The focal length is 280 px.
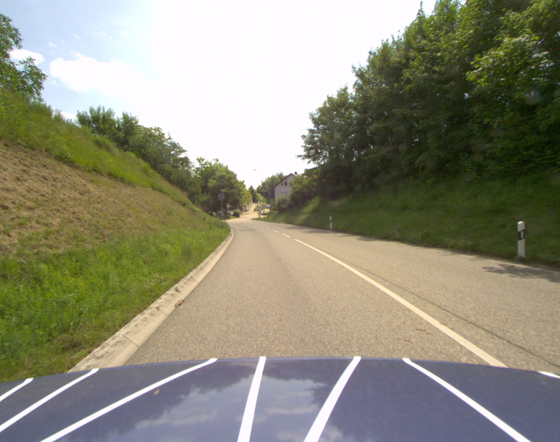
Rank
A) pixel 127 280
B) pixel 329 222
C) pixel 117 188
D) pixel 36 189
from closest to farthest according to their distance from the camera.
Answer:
pixel 127 280, pixel 36 189, pixel 117 188, pixel 329 222

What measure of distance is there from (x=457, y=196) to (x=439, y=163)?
2.15 m

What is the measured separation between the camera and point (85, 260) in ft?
17.6

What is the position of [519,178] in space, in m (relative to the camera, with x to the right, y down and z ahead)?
(9.40, -1.68, 11.66)

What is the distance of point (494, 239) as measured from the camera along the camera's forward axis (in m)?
9.84

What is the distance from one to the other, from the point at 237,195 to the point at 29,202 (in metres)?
72.2

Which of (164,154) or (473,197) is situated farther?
(164,154)

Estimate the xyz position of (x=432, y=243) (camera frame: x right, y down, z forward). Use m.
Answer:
(6.24, 0.94, 11.99)

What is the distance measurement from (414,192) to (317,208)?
1509 centimetres

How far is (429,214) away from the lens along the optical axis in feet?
45.8

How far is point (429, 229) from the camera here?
42.4 ft

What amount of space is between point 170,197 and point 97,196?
1159 cm

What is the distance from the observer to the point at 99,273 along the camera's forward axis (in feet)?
17.2

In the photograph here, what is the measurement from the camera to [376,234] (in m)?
16.5

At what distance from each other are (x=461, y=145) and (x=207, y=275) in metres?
14.1

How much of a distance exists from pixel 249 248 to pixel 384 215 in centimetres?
935

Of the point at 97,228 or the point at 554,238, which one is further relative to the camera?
the point at 554,238

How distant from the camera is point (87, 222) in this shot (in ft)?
23.2

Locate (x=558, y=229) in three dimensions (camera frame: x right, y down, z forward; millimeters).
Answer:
(7876, 233, 8494)

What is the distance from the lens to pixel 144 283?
224 inches

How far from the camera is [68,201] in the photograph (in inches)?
285

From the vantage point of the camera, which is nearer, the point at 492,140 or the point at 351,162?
the point at 492,140

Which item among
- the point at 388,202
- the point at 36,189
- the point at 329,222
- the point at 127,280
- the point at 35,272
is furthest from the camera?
the point at 329,222
